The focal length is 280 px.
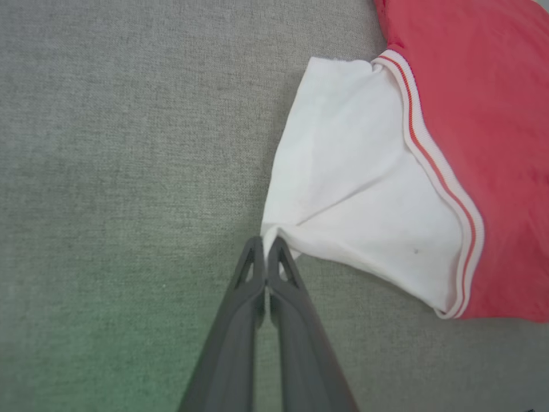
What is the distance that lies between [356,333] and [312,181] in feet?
0.24

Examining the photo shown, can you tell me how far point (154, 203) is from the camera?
11.9 centimetres

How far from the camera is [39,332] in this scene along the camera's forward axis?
0.10 metres

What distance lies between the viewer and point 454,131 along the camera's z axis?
0.559 feet

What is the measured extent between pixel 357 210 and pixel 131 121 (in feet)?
0.37

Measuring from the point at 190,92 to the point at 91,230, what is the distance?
7.7cm

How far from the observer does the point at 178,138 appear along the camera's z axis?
0.13 m

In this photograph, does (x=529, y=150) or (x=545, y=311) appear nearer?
(x=545, y=311)

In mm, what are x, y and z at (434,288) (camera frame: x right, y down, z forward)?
(78, 40, 139)

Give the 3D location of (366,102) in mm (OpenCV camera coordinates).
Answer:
(50, -57, 152)

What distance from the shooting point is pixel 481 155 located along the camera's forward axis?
173mm

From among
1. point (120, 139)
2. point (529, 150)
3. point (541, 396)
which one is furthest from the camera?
point (529, 150)

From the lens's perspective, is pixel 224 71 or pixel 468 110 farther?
pixel 468 110

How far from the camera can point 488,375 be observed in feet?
0.48

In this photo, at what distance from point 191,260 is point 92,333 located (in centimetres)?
4.4

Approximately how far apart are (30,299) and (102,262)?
0.03 m

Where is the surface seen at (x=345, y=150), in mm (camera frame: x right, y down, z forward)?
(35, -28, 142)

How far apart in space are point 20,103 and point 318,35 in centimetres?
15.9

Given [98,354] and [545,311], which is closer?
[98,354]

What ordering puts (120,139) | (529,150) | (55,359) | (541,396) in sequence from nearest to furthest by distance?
(55,359)
(120,139)
(541,396)
(529,150)

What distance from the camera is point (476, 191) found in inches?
6.36

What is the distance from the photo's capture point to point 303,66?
0.16 meters

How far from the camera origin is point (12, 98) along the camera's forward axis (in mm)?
116
